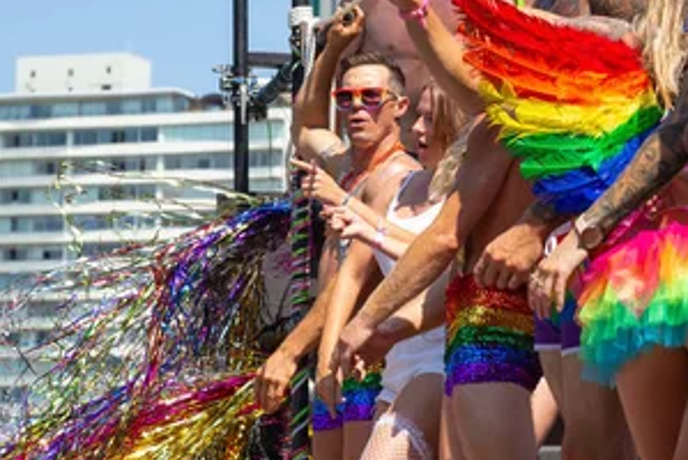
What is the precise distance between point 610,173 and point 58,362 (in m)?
4.19

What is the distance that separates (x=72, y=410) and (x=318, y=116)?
1.37m

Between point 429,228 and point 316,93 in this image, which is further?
point 316,93

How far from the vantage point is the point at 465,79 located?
584 centimetres

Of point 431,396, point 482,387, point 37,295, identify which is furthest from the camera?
point 37,295

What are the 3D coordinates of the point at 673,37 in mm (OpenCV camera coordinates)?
(707, -413, 5176)

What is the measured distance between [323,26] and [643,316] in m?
3.80

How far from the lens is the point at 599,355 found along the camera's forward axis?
4.98 metres

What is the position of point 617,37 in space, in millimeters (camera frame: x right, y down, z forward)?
(597, -419, 5253)

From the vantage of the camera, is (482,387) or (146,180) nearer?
(482,387)

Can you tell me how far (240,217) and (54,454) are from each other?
124cm

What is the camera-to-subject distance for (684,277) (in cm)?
487

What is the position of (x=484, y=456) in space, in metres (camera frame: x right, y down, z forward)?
(0.33, 0.54, 5.73)

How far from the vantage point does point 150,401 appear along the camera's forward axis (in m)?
8.48

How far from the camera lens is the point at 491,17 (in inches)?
210

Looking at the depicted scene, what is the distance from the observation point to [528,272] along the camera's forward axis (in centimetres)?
533

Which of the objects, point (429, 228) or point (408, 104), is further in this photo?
point (408, 104)

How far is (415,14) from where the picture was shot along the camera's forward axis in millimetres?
5897

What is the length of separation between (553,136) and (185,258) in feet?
13.0

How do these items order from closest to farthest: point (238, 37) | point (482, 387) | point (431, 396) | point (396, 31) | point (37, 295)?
point (482, 387) < point (431, 396) < point (396, 31) < point (37, 295) < point (238, 37)

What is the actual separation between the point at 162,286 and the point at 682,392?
4346 mm

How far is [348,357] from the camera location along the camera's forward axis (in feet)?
21.3

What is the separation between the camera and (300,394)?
8.24 m
